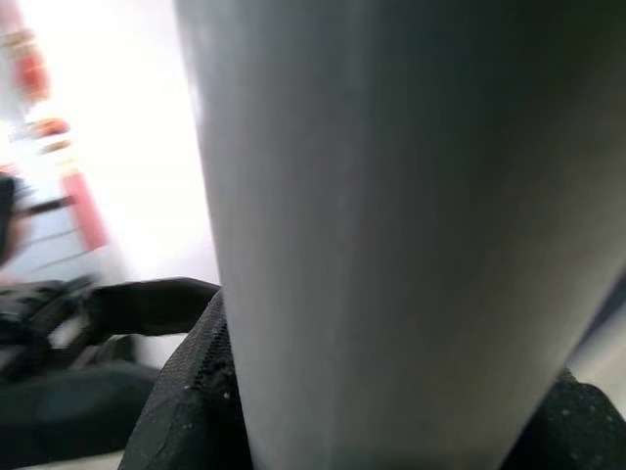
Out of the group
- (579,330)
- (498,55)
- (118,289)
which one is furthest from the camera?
(118,289)

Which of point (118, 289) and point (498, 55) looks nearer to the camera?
point (498, 55)

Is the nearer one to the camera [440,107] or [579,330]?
[440,107]

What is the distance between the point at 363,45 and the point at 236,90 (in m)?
0.015

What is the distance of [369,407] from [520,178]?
1.46 inches

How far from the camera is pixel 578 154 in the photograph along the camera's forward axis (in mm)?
40

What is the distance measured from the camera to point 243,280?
0.057 metres

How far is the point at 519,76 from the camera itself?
3.7 centimetres

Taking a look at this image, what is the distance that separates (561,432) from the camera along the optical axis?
6.2 cm

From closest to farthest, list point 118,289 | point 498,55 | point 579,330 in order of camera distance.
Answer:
point 498,55
point 579,330
point 118,289

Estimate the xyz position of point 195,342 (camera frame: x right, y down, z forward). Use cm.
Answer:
(-2.0, 1.8, 6.7)

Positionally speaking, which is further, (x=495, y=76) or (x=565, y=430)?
(x=565, y=430)

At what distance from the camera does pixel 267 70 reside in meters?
0.042

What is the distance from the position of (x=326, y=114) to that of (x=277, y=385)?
41 millimetres

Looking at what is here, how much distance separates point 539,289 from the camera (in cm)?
4.8

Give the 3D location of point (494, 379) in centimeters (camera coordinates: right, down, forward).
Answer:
(2.6, 2.0, 5.6)

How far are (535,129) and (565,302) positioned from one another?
0.026 meters

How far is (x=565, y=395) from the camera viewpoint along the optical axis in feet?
0.212

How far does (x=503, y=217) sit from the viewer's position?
0.138ft

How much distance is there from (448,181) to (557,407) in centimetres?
4.8

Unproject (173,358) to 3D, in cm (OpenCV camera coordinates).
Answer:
(-2.3, 2.1, 6.7)

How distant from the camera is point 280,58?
0.041m
